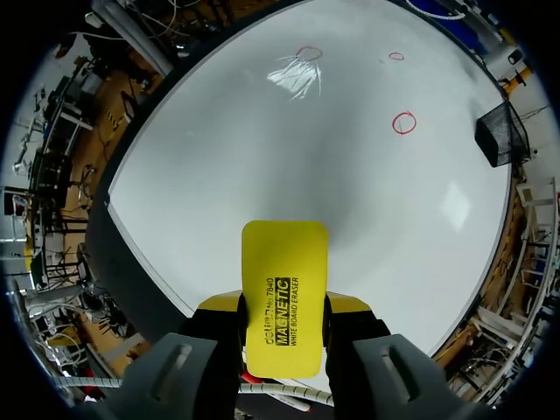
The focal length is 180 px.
Does the surface at column 199, row 228 sit beyond the 43cm mark from the camera?
no

The surface at column 199, row 228 from the surface at column 287, row 255, distance?
13.6cm

Give me the direct distance from the surface at column 334, row 116 to the surface at column 284, row 82.
7.8cm

